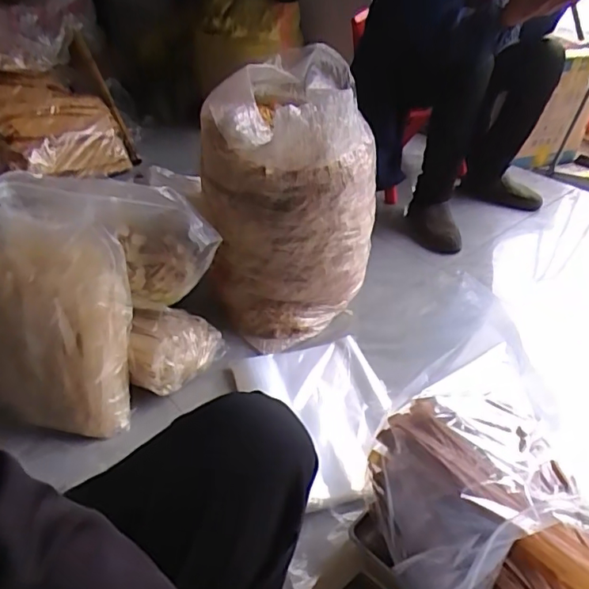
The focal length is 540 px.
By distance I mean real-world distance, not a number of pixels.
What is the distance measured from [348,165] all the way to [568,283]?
1.401 m

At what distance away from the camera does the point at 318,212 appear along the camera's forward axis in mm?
1007

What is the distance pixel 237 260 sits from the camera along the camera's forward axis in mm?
1131

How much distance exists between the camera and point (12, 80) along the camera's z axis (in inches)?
73.85

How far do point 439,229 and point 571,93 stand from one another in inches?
29.04

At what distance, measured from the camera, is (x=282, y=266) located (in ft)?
3.573

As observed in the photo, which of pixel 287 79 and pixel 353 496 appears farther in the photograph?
pixel 287 79

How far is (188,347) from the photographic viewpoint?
39.67 inches

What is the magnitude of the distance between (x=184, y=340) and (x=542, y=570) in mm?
676

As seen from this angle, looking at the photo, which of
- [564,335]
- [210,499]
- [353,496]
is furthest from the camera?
[564,335]

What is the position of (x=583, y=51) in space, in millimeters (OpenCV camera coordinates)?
(891, -749, 1653)

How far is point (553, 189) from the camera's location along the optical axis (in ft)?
5.438

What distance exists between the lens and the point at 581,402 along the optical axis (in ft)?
6.555

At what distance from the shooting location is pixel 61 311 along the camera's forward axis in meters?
0.872

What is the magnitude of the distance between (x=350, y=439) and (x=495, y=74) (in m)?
0.956

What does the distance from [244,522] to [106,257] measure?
0.607 meters

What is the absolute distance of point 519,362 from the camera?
799 millimetres

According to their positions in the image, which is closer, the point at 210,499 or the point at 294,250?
the point at 210,499

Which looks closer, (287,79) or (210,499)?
(210,499)

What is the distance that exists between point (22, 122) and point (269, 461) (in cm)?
164.6

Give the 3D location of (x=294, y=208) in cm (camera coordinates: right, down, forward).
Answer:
(-0.1, -16.2, 100.8)

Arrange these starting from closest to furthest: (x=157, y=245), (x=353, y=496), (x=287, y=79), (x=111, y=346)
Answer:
(x=353, y=496) < (x=111, y=346) < (x=157, y=245) < (x=287, y=79)

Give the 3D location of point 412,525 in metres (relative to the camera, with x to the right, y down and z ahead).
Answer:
(0.136, 0.268, 0.621)
